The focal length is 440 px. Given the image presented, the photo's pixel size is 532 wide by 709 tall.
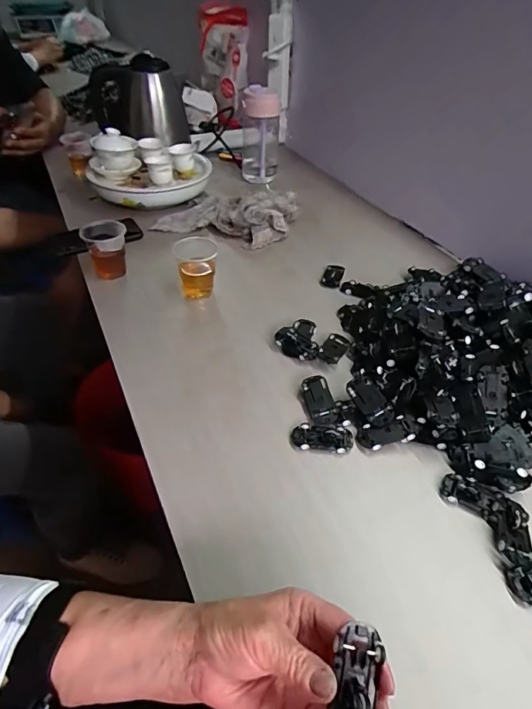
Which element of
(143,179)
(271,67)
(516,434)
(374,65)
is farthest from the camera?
(374,65)

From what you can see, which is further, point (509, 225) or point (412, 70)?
point (509, 225)

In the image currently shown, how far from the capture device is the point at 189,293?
0.66 m

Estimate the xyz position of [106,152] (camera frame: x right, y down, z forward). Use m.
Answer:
(-0.298, -0.379, 0.816)

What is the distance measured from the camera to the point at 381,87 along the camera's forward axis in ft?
4.39

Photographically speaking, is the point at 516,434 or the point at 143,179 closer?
the point at 516,434

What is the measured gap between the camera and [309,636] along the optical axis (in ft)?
0.94

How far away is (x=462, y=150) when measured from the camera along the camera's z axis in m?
1.47

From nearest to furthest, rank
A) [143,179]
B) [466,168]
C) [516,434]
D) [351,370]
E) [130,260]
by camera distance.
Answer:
[516,434], [351,370], [130,260], [143,179], [466,168]

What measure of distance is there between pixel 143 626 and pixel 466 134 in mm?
1595

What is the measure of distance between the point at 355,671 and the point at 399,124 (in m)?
1.53

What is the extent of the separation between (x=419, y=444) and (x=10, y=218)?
42.30 inches

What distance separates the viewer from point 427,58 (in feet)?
4.00

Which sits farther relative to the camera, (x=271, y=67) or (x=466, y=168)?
(x=466, y=168)

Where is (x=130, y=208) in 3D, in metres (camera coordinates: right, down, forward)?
(-0.267, -0.288, 0.858)

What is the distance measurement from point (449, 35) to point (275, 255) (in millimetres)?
927

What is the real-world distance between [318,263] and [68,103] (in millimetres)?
1029

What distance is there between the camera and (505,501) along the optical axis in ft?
1.36

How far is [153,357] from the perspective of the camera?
1.887ft

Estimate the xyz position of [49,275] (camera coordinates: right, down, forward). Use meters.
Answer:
(-0.601, -0.220, 1.211)

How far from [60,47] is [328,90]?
105.1cm

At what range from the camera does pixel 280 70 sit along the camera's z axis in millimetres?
1044

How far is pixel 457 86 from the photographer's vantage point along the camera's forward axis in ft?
4.21
